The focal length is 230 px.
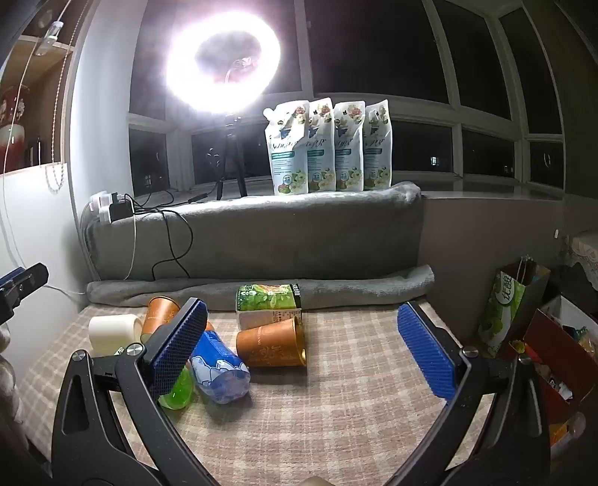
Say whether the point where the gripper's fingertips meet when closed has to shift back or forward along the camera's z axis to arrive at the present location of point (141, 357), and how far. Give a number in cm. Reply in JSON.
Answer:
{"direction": "back", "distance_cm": 7.3}

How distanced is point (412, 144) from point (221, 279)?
1166 millimetres

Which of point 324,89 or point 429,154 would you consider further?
point 429,154

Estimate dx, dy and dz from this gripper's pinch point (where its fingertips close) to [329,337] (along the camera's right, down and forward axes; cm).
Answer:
(4.4, 11.9, 20.3)

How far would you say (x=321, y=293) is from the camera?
1.277 feet

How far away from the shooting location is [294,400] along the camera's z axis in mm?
223

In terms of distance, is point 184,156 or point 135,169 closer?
point 135,169

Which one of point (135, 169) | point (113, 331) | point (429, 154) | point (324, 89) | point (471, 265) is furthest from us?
point (429, 154)

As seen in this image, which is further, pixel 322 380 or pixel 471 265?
pixel 471 265

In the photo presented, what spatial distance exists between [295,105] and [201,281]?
0.425 m

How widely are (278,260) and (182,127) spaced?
103.9 cm

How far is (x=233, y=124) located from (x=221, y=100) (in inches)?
2.62

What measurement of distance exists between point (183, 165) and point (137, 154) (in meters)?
0.302

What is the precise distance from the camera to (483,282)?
45.3 cm

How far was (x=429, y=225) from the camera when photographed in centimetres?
41.1

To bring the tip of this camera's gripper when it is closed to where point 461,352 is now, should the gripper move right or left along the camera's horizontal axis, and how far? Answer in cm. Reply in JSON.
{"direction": "right", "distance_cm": 5.7}

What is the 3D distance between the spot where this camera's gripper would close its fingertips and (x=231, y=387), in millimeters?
176

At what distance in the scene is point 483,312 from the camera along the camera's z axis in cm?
48.1

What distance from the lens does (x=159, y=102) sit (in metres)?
0.872

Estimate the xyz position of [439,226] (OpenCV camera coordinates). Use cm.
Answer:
(28.4, -2.1, 41.1)

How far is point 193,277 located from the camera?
0.442 m

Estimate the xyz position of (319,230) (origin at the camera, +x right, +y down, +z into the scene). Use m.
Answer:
(0.034, -0.012, 0.413)

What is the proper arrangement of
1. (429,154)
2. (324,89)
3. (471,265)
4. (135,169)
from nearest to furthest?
(471,265)
(135,169)
(324,89)
(429,154)

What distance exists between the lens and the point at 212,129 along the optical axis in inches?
41.89

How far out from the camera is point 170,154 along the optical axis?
101.0 centimetres

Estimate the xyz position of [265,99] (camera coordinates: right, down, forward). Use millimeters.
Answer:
(-174, -687, 998)

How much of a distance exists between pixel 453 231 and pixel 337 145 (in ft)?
1.055
